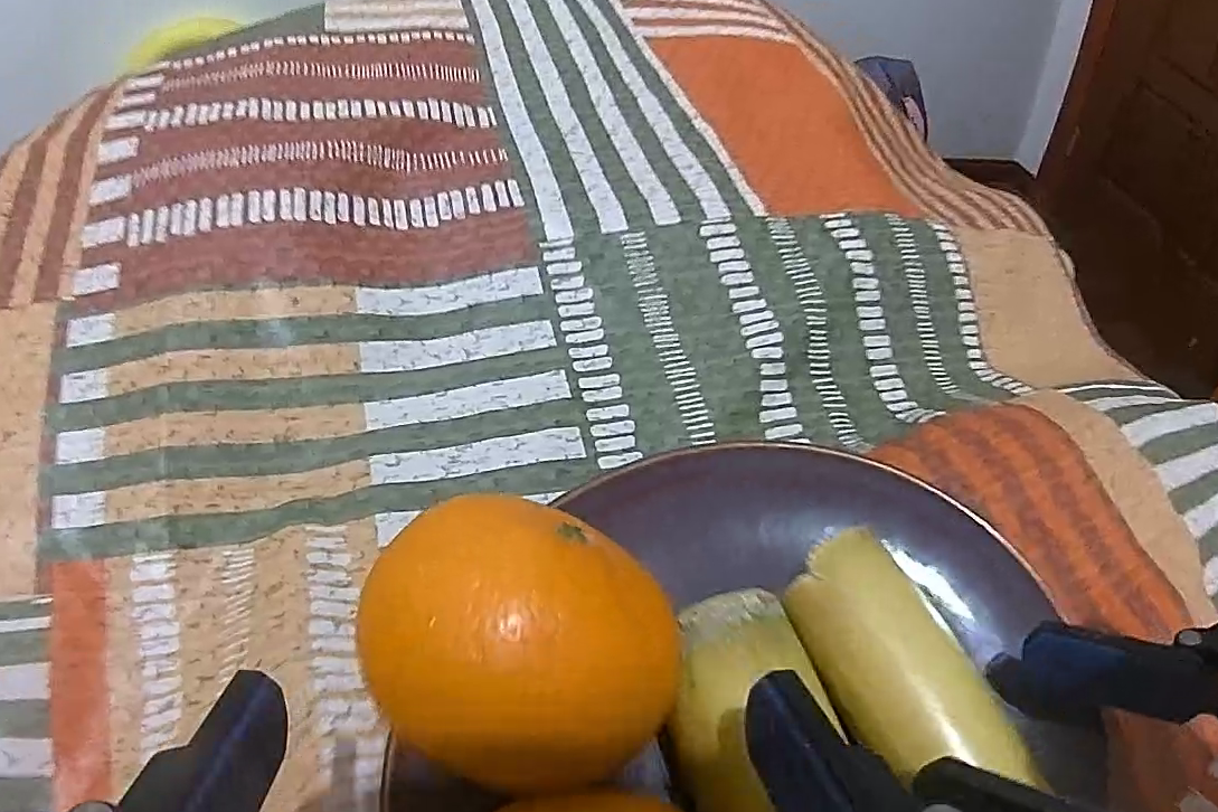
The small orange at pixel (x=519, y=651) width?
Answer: 64 millimetres
